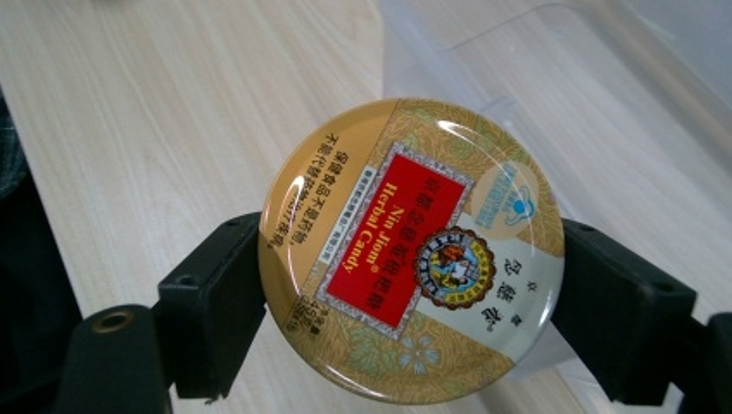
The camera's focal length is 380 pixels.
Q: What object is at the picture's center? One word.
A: Tin
Q: Is the round candy tin at (413,250) further away from the camera than point (111,271)?
A: Nope.
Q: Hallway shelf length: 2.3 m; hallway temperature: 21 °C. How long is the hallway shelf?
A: 2.3 m
Q: distance camera point (520,192)
A: 8.2cm.
Q: Could you work out the distance between the round candy tin at (413,250) and point (353,169)?
A: 2.2cm.
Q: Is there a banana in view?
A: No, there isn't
Q: What's the z-distance of point (353,169) from the camera?
A: 8.3cm.
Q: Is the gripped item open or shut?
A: Shut
